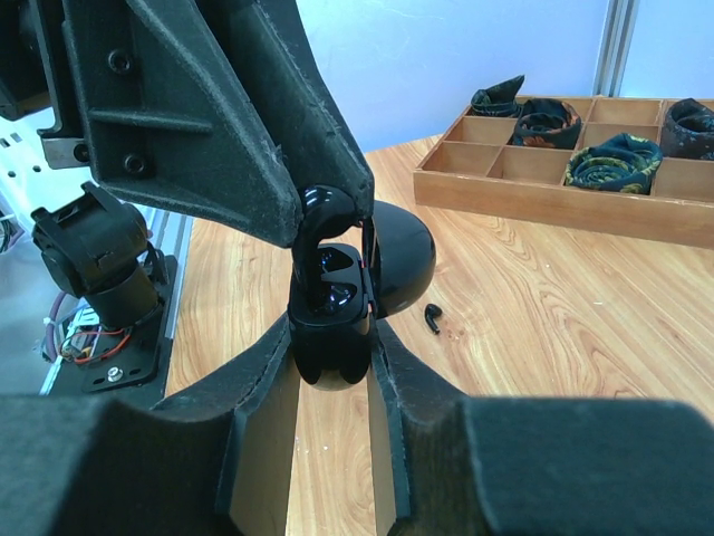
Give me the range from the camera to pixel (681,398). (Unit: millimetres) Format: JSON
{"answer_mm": 317}
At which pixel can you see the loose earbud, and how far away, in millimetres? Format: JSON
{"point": [432, 313], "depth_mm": 416}
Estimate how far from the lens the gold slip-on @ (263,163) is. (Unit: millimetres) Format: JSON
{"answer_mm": null}
